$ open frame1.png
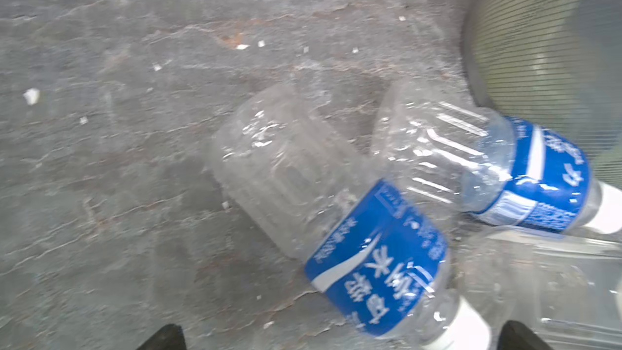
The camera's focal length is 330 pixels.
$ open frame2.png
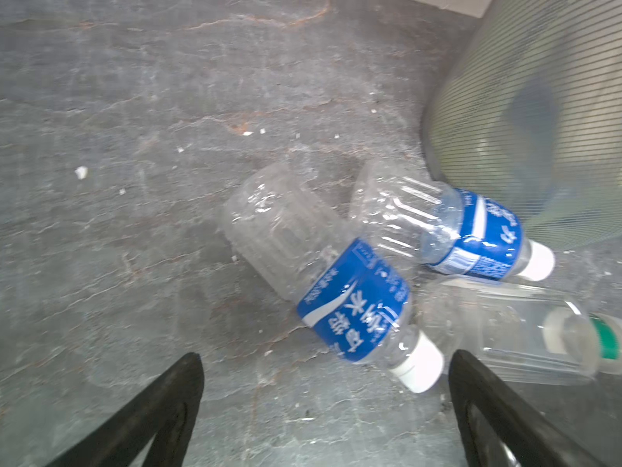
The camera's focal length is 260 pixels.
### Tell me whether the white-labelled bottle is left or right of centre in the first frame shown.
right

